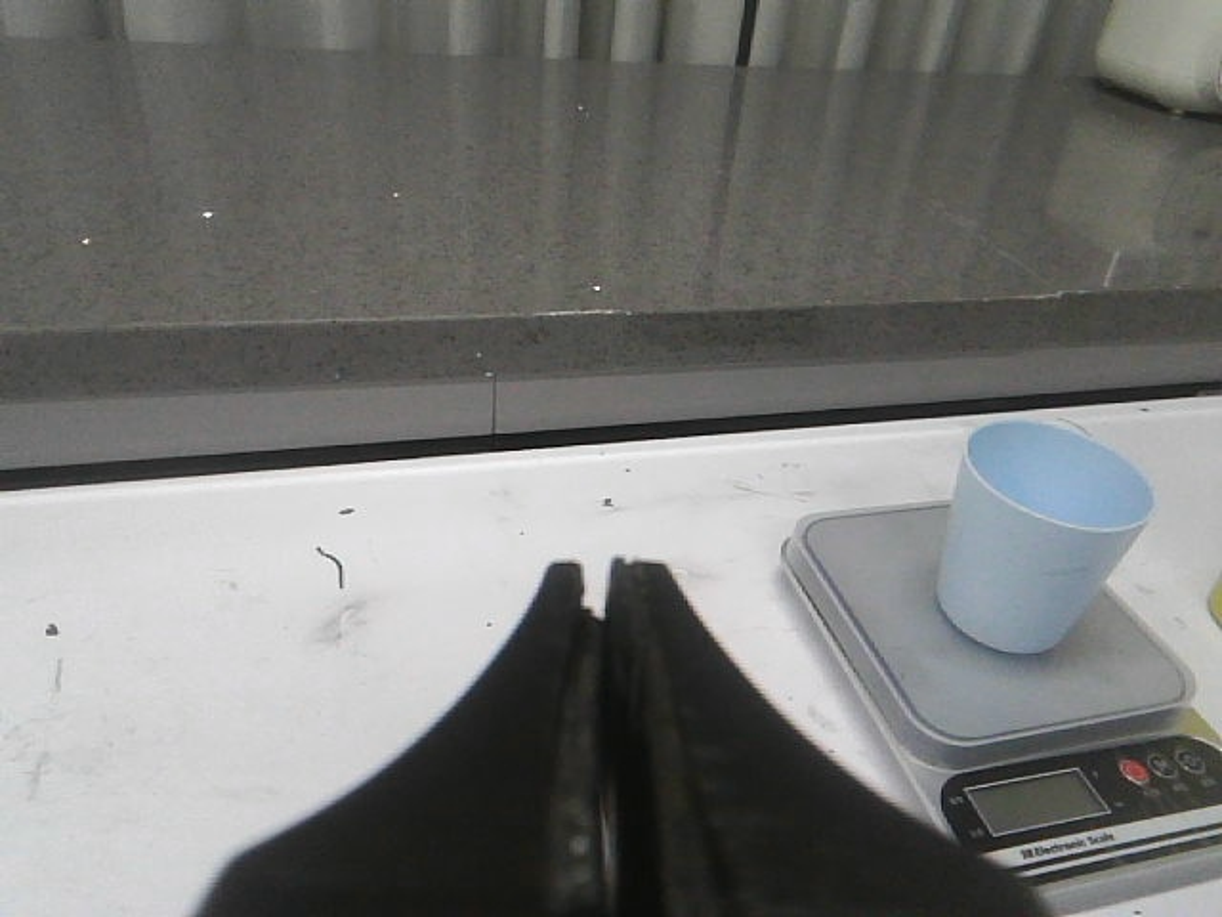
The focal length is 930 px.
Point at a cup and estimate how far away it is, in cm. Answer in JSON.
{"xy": [1045, 535], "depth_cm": 36.8}
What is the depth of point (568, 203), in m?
0.69
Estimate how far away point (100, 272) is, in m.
0.53
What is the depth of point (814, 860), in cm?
6.1
